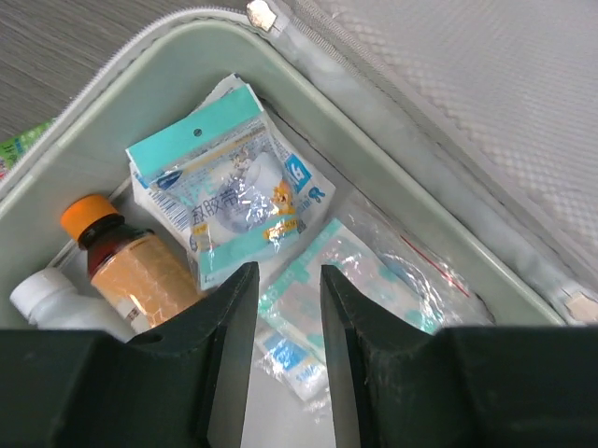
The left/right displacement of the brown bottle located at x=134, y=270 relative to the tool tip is 8.3 cm left.
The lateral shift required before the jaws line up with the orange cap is 11.3 cm left.
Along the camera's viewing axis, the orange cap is 20.6 cm out.
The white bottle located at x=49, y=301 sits 14.9 cm from the gripper's fingertips.
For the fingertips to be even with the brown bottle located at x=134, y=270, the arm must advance 2.6 cm.
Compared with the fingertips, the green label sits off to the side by 17.5 cm left.
